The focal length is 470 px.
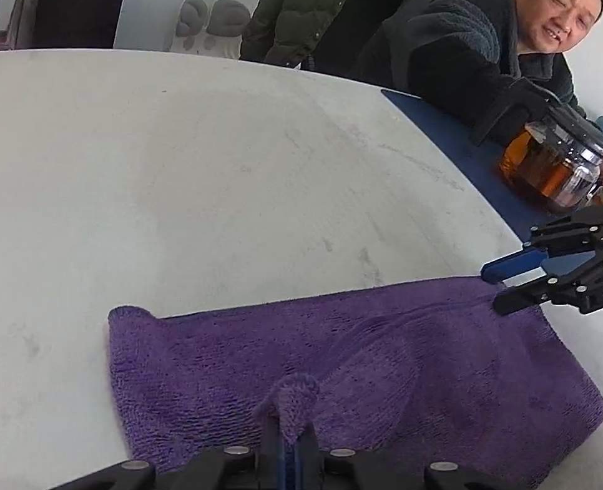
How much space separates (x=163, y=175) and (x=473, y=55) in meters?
0.591

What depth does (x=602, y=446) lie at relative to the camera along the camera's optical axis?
285 millimetres

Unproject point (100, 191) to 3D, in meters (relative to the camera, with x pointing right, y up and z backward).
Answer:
(-0.132, 0.039, -0.290)

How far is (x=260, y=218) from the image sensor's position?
32.7 cm

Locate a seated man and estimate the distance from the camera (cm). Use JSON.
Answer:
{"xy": [521, 49], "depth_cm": 83.4}

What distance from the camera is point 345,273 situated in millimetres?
316

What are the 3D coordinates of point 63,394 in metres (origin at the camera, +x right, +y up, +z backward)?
(-0.107, -0.064, -0.182)

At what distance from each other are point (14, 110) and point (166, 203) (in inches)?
6.89

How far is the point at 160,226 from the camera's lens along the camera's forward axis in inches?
11.23

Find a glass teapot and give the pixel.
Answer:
(551, 161)

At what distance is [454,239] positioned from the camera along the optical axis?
412 mm

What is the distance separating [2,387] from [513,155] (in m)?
0.613

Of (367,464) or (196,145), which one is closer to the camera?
(367,464)

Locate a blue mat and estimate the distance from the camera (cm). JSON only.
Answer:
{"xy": [464, 142], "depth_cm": 63.5}

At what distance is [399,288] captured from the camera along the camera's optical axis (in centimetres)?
31.7

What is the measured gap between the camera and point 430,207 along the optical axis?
0.439 metres

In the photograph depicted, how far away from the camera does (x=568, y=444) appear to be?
266 mm

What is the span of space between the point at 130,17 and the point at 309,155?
5.485 ft

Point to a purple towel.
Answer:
(376,374)

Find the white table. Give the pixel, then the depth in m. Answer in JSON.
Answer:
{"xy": [90, 205], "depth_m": 0.277}

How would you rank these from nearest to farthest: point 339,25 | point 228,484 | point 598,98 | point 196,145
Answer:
point 228,484
point 196,145
point 339,25
point 598,98

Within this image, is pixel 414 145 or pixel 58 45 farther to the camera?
pixel 58 45
